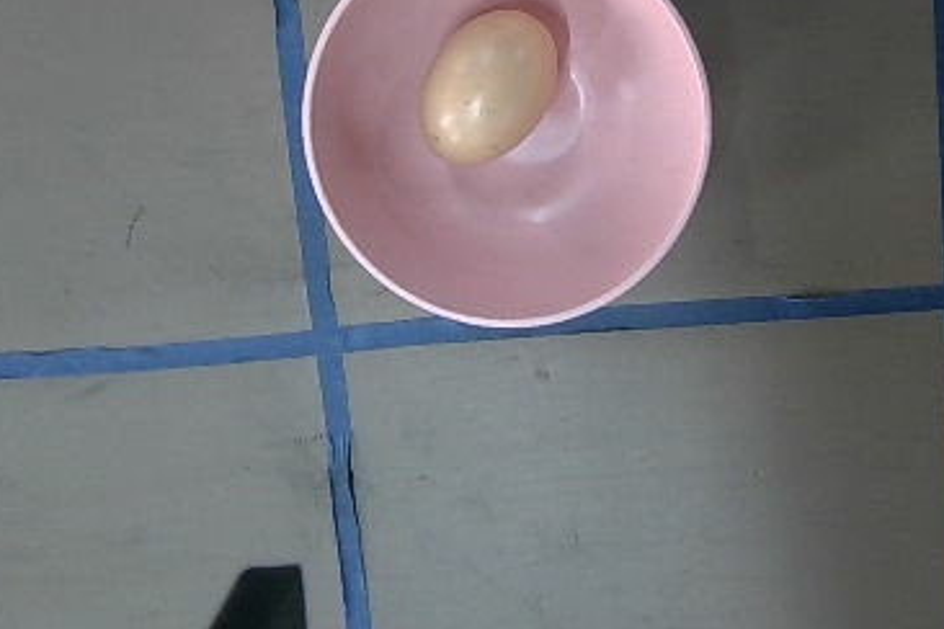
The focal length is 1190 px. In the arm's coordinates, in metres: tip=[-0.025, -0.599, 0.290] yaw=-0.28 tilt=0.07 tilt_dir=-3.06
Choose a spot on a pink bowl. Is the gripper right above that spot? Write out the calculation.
Pink bowl: at (535, 235)
Spot straight below the gripper: (652, 241)
Gap right in the image ≈ -0.042 m
Gap up in the image ≈ -0.006 m
Image right, in the arm's axes = (cos(yaw), sin(yaw)) = (cos(-0.28), sin(-0.28)) = (0.961, -0.276)
Image up, in the arm's axes = (-sin(yaw), cos(yaw)) = (0.276, 0.961)
Move = gap right · image right + gap up · image up = -0.042 · (0.961, -0.276) + (-0.006) · (0.276, 0.961) = (-0.042, 0.006) m
Target = tip + move = (-0.025, -0.599) + (-0.042, 0.006) = (-0.067, -0.593) m
Distance to move = √((-0.042)² + 0.006²) = 0.042 m
Lined up (within 0.02 m)? 0.042 ≥ 0.02, so no
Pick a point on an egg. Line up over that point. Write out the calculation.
Egg: at (488, 91)
Spot straight below the gripper: (652, 241)
Gap right in the image ≈ -0.056 m
Gap up in the image ≈ 0.049 m
Image right, in the arm's axes = (cos(yaw), sin(yaw)) = (cos(-0.28), sin(-0.28)) = (0.961, -0.276)
Image up, in the arm's axes = (-sin(yaw), cos(yaw)) = (0.276, 0.961)
Move = gap right · image right + gap up · image up = -0.056 · (0.961, -0.276) + 0.049 · (0.276, 0.961) = (-0.040, 0.063) m
Target = tip + move = (-0.025, -0.599) + (-0.040, 0.063) = (-0.065, -0.536) m
Distance to move = √((-0.040)² + 0.063²) = 0.075 m
Lined up to begin with (within 0.02 m)? 0.075 ≥ 0.02, so no
